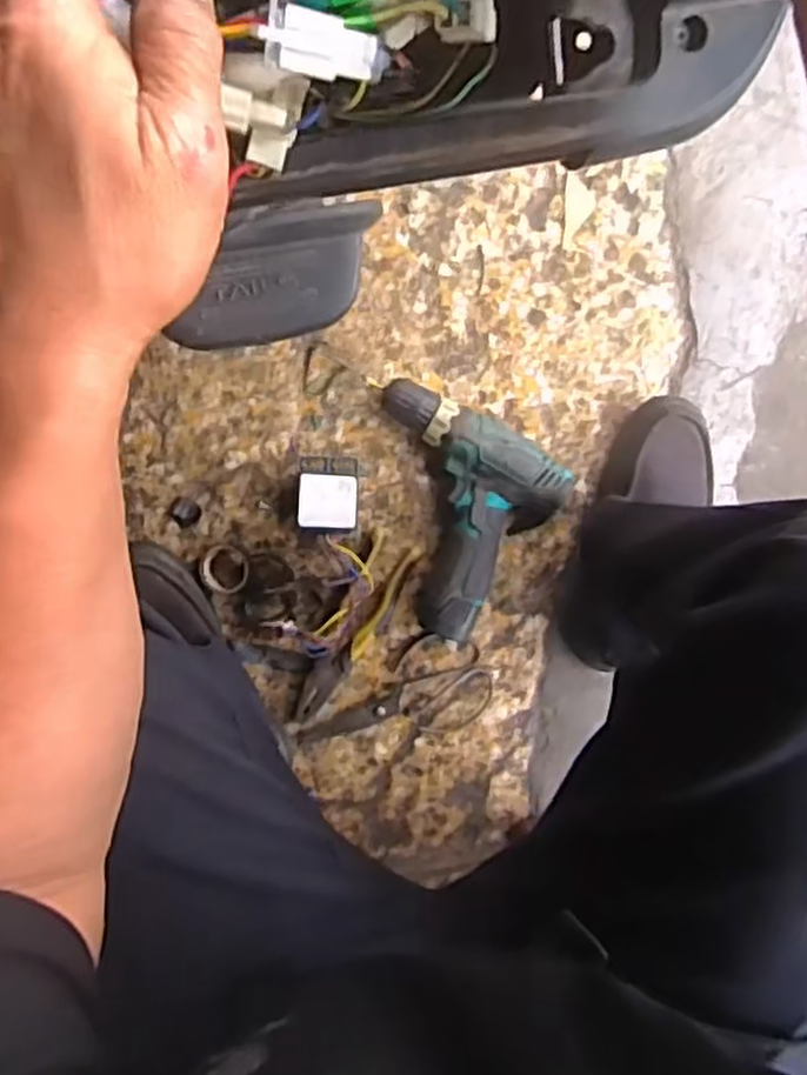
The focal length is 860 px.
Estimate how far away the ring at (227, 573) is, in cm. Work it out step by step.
Endpoints: (224, 545), (224, 596)
Physical span: about 4.7 cm
Apparent span = 596 - 545 = 51 px
Depth = focal length * physical span / apparent span = 860 * 4.7 / 51 = 79.3 cm
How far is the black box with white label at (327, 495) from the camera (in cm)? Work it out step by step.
Endpoints: (327, 457), (327, 533)
Physical span: about 7.0 cm
Apparent span = 533 - 457 = 76 px
Depth = focal length * physical span / apparent span = 860 * 7.0 / 76 = 79.2 cm
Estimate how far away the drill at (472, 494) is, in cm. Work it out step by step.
Endpoints: (447, 398), (448, 642)
Physical span: about 22.3 cm
Apparent span = sqrt((448 - 447)^2 + (642 - 398)^2) = 244 px
Depth = focal length * physical span / apparent span = 860 * 22.3 / 244 = 78.6 cm
